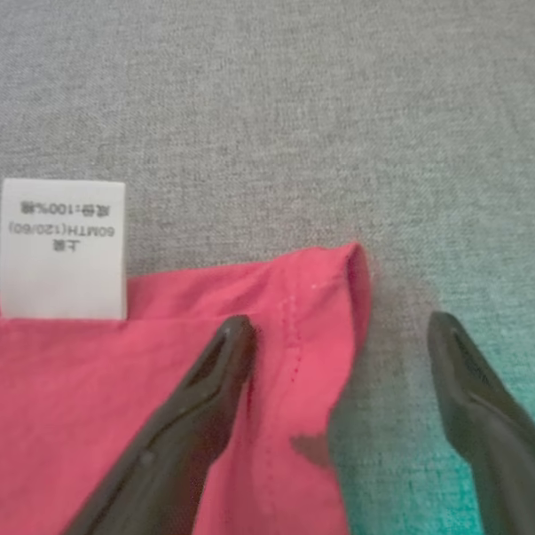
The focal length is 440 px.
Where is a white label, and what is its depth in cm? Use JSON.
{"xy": [61, 214], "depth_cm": 9.7}
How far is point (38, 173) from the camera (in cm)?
12.4
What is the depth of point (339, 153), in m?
0.121
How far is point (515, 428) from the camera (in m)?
0.075
